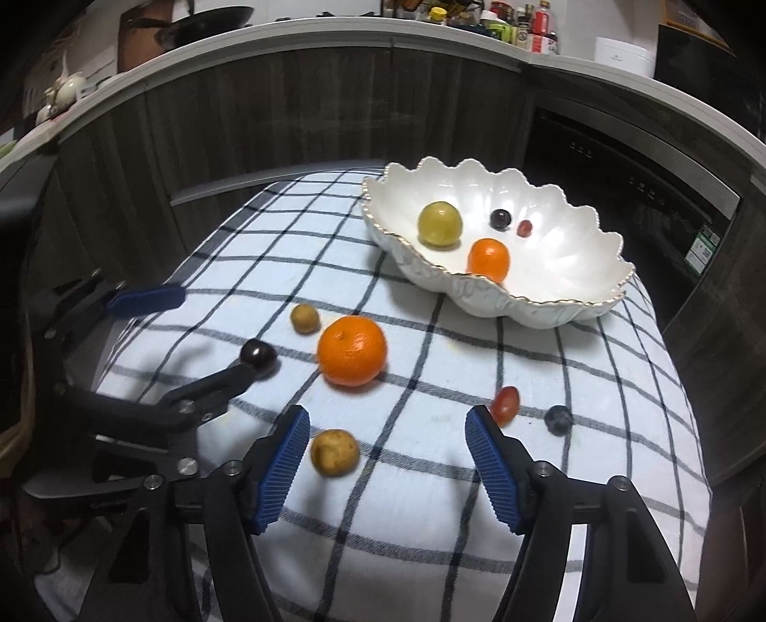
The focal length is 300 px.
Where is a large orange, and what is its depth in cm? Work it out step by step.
Location: (352, 348)
Edges: (317, 351), (387, 351)
Apparent size = 387 - 317 = 70 px
Physical size ≈ 4.4 cm
Depth = focal length × physical size / apparent size = 300 × 4.4 / 70 = 18.9 cm
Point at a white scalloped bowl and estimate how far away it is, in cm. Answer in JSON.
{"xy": [568, 273], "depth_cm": 28.5}
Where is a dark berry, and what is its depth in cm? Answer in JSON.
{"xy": [559, 419], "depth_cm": 16.9}
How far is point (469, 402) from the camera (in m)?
0.192
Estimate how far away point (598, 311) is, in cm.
19.3
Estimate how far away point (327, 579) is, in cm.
11.0
